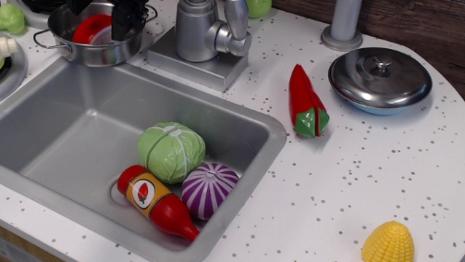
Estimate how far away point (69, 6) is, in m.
0.538
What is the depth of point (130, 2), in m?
0.491
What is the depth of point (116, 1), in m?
0.499
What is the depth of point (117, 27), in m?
0.512
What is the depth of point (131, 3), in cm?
49.1
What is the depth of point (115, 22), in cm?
50.8
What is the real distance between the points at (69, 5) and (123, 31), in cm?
6.6
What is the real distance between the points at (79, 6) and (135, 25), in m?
0.060
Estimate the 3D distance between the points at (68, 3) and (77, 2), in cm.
0.8
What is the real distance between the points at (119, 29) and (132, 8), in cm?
2.6
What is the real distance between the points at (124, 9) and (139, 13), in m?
0.013
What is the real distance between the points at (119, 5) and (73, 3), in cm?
6.6
